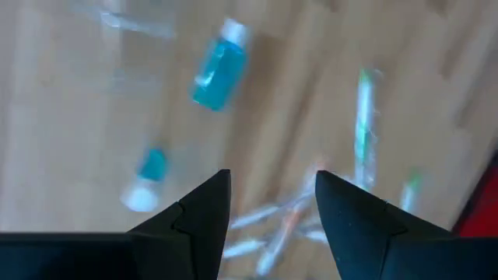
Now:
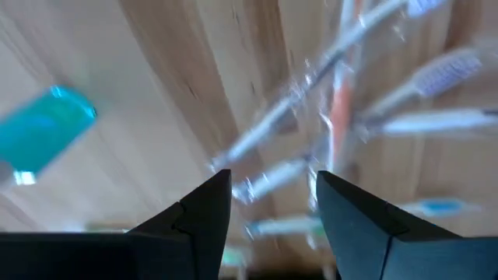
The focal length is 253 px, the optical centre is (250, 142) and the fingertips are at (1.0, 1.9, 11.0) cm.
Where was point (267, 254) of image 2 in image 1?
out of view
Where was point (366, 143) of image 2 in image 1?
[298, 240]
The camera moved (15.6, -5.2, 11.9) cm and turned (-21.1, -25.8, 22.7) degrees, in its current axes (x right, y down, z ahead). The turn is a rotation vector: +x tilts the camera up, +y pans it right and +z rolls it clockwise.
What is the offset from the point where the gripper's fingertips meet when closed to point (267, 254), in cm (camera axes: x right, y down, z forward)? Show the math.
Same point in image 1: out of view, so can't triangulate
Depth ~ 28.1 cm
Right of the camera = (x - centre x) * depth / focal length = (267 - 250) * 28.1 / 253 = 1.9 cm
Down from the camera = (y - centre y) * depth / focal length = (254 - 142) * 28.1 / 253 = 12.4 cm
From the fingertips = (right, down, depth) - fingertips = (1.9, 12.4, 28.1) - (1.0, 1.9, 11.0) = (0.9, 10.5, 17.1) cm
Would the fingertips close on that exact spot? no
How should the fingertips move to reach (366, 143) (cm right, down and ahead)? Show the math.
Same point in image 1: (298, 240)
Lens distortion: small
Corrected for the turn = (298, 240) rotated by (21.1, 25.8, -22.7) degrees = (452, 98)
Parallax in x = 452 - 366 = 86 px
Pixels from centre = 452 - 250 = 202 px
Depth = (focal length * move right - pixels from centre * move ahead) / parallax = (253 * 15.6 - 202 * 11.9) / 86 = (3946.8 - 2403.8) / 86 = 1543 / 86 = 17.9 cm
Right of the camera = (x - centre x) * depth / focal length = (366 - 250) * 17.9 / 253 = 8.2 cm
Down from the camera = (y - centre y) * depth / focal length = (143 - 142) * 17.9 / 253 = 0.1 cm
From the fingertips = (right, down, depth) - fingertips = (8.2, 0.1, 17.9) - (1.0, 1.9, 11.0) = (7.2, -1.8, 6.9) cm
Would the fingertips close on that exact spot? no
